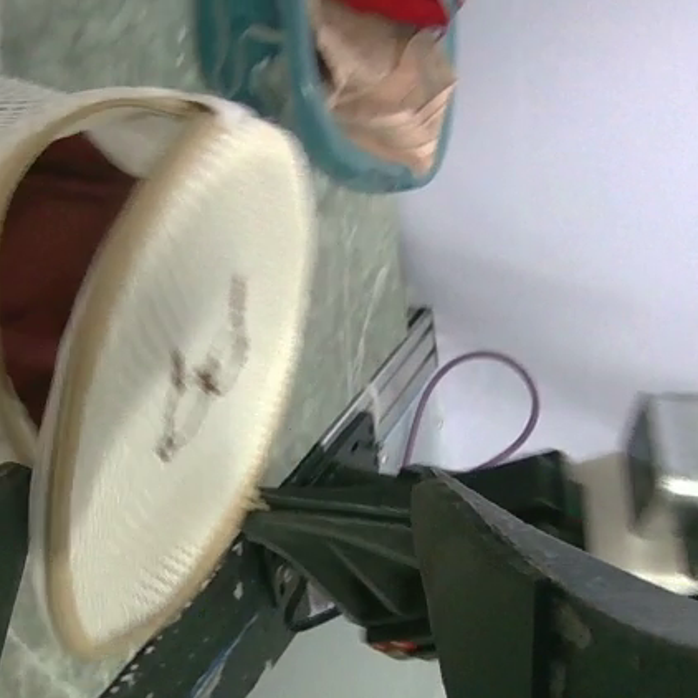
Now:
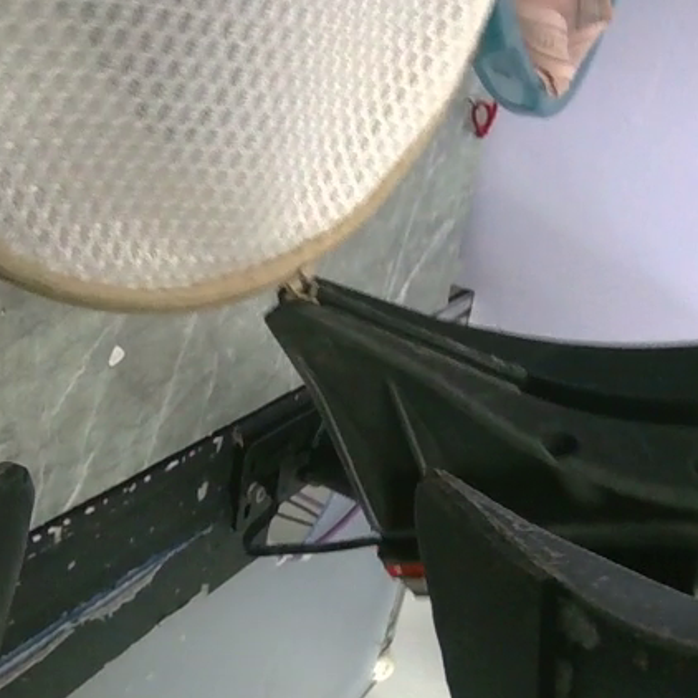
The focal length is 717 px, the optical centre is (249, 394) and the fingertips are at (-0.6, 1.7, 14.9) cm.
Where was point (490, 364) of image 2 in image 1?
[386, 513]
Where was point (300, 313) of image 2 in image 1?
[260, 522]
